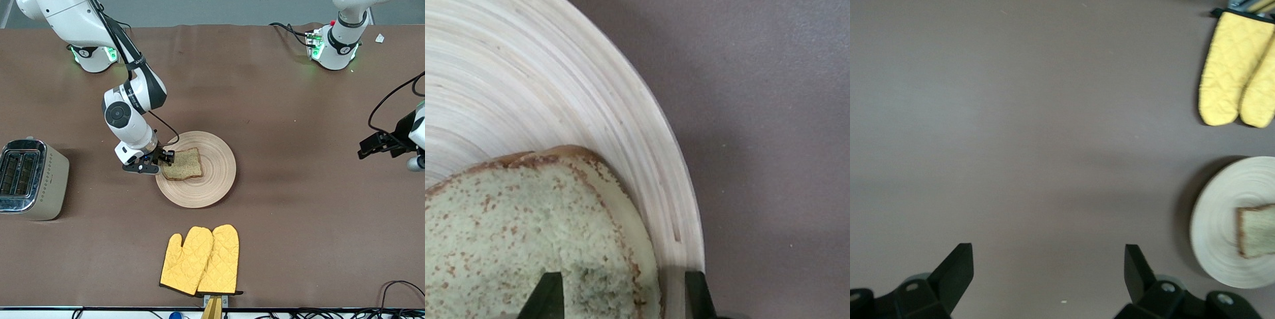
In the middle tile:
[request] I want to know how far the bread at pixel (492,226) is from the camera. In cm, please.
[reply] 17.4 centimeters
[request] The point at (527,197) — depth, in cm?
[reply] 16.7 centimeters
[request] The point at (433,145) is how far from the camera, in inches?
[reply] 7.8 inches
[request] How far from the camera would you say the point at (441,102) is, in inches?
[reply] 7.5 inches
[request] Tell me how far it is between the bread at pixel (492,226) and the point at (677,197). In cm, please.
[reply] 8.1 centimeters
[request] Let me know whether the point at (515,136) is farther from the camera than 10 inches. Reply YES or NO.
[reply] NO
